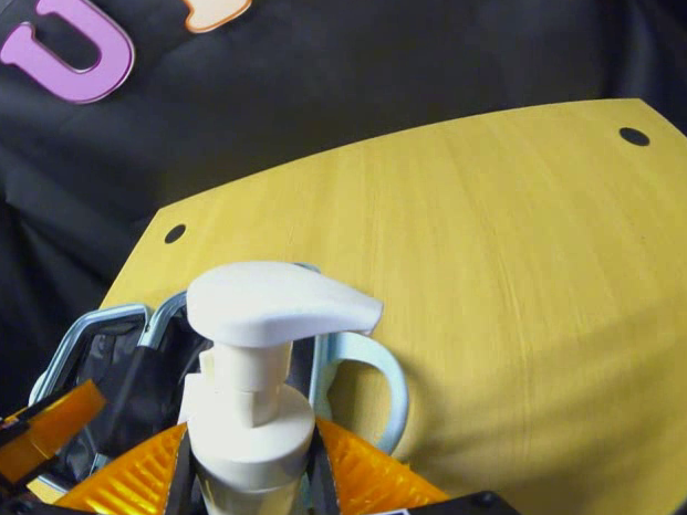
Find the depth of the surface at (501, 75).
501 millimeters
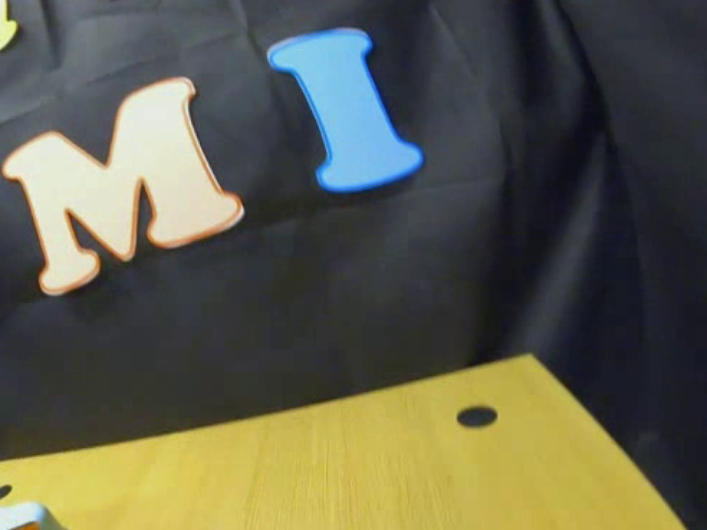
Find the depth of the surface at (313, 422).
665 millimeters
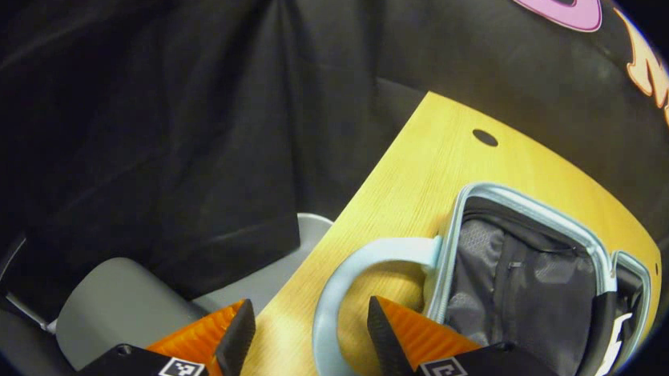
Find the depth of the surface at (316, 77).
595 millimeters
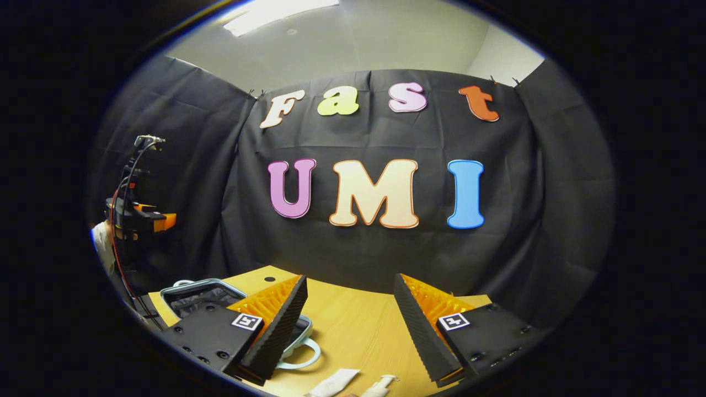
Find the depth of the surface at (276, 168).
855 millimeters
